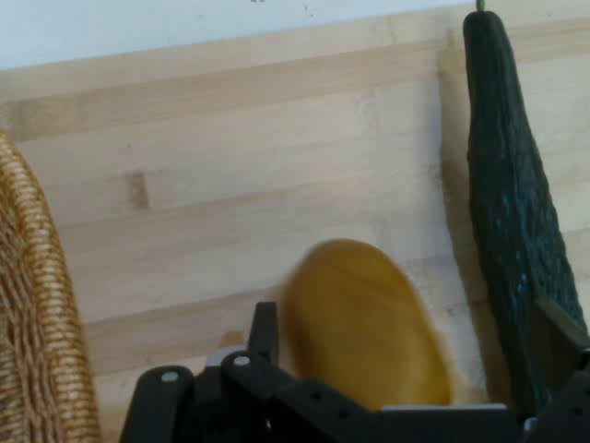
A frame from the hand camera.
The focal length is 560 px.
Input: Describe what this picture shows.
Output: A black gripper reaches over a pale wooden surface with a rounded yellow-brown object, a long dark green cucumber on the right and part of a woven basket on the left.
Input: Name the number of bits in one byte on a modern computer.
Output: Eight bits
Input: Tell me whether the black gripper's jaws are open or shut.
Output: Open
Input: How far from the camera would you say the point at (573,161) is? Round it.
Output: about 29 cm
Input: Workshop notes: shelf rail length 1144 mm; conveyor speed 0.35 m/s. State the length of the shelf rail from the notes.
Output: 1144 mm
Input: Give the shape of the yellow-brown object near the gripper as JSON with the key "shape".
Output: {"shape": "oval"}
